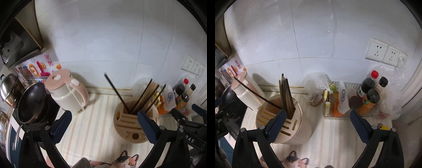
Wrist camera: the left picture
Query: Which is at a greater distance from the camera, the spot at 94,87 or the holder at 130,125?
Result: the spot at 94,87
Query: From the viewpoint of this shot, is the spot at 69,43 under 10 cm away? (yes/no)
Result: no
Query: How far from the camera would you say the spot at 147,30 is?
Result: 17.9 cm
